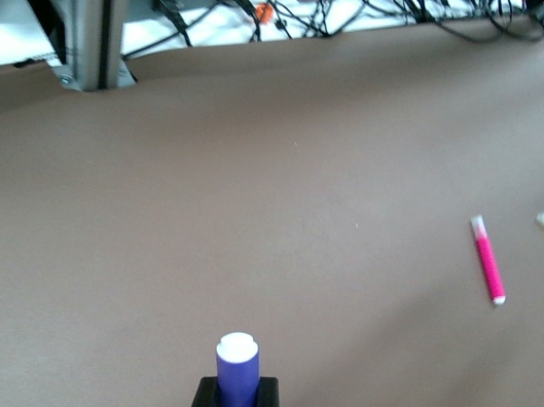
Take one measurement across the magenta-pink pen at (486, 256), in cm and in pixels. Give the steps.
True size ≈ 13.9 cm
Edge pixels: (475, 216), (500, 305)
Size in the image = sqrt((500 - 475)^2 + (305 - 216)^2) = 92 px
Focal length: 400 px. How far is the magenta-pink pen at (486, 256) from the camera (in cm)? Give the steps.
Depth = focal length * true size / size in the image = 400 * 13.9 / 92 = 60.4 cm
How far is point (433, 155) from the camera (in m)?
0.63
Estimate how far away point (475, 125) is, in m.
0.71
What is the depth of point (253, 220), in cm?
44.6
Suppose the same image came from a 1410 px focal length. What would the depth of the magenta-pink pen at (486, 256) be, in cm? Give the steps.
Depth = focal length * true size / size in the image = 1410 * 13.9 / 92 = 213.0 cm
